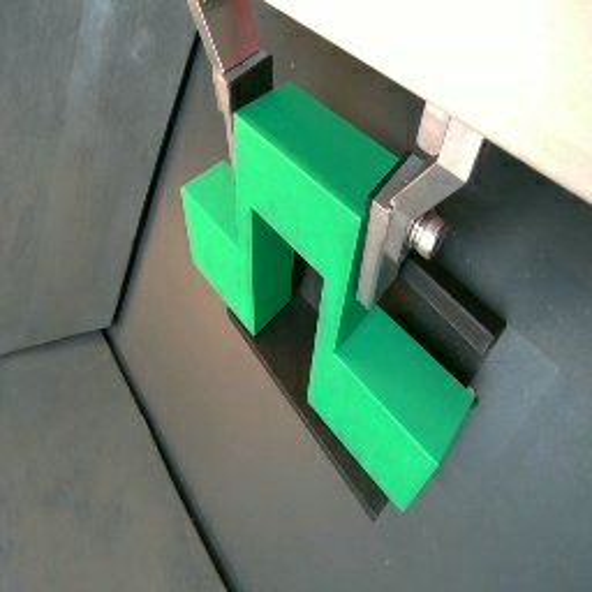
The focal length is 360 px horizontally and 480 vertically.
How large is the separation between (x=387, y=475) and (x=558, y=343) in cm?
8.6

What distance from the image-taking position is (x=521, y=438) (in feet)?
0.535

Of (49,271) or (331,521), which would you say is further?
(49,271)

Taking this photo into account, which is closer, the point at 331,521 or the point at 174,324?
the point at 331,521

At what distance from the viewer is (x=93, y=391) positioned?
345mm

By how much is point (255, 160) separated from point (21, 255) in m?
0.303

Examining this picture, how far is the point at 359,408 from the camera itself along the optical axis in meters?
0.153

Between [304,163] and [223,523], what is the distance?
0.774 ft

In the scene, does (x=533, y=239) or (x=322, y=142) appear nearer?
(x=322, y=142)

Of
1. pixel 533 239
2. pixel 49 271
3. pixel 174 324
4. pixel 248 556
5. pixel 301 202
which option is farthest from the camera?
pixel 49 271

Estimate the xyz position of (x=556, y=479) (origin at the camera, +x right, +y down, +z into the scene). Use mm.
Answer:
(116, 60, 156)

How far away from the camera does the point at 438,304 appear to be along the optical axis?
0.450ft

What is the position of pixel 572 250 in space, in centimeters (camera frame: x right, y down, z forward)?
(12.0, -1.4, 15.1)

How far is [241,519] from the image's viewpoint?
0.879ft

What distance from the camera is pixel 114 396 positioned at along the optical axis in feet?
1.119

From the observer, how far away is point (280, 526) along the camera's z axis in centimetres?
24.6

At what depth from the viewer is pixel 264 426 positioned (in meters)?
0.253

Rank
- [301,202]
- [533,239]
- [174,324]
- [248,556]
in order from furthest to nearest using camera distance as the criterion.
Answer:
1. [174,324]
2. [248,556]
3. [533,239]
4. [301,202]

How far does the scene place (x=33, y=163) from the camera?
30.5 centimetres

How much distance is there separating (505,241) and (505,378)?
0.156ft

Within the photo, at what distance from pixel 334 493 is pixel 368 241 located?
0.150 m

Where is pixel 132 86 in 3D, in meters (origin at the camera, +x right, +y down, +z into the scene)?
(-0.126, -0.126, 0.288)

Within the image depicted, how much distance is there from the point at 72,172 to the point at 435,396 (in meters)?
0.315
